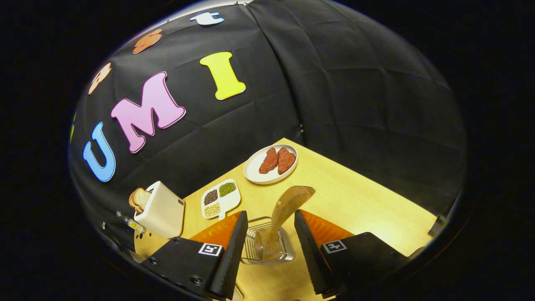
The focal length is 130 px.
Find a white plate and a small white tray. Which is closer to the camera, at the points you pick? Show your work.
White plate: pixel (255, 168), depth ≈ 48.7 cm
Small white tray: pixel (221, 200), depth ≈ 39.6 cm
Compare the depths: 39.6 < 48.7
Closer: small white tray
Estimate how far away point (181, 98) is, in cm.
46.8
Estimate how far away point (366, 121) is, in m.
0.530
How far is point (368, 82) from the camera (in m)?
0.402
